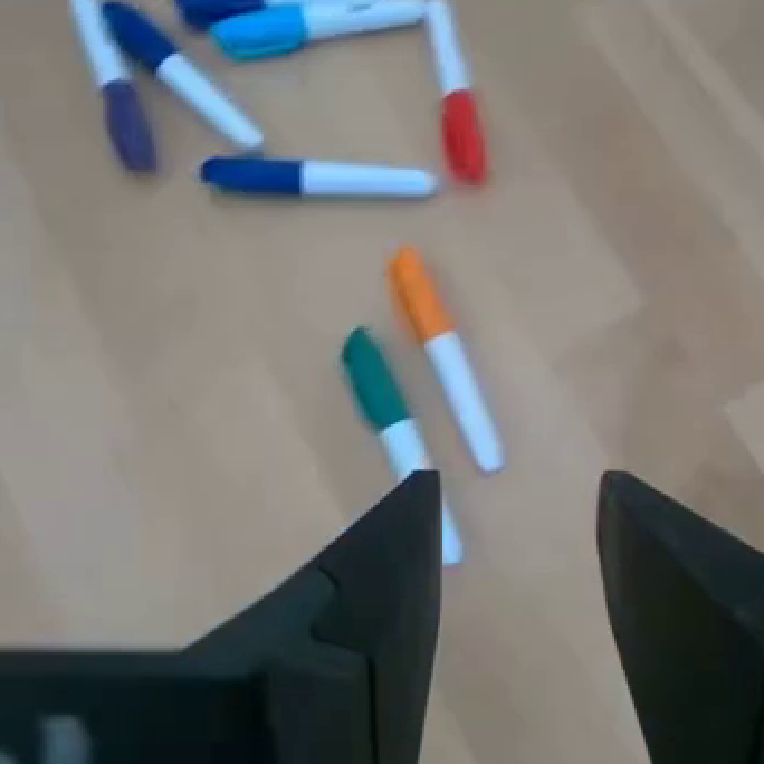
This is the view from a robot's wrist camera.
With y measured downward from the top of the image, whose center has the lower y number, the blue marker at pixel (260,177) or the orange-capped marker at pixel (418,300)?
the blue marker
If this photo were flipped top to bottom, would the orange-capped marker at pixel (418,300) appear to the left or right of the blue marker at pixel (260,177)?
right
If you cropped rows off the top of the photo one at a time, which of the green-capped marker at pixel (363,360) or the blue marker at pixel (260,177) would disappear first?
the blue marker
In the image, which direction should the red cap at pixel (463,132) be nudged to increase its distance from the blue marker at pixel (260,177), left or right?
right
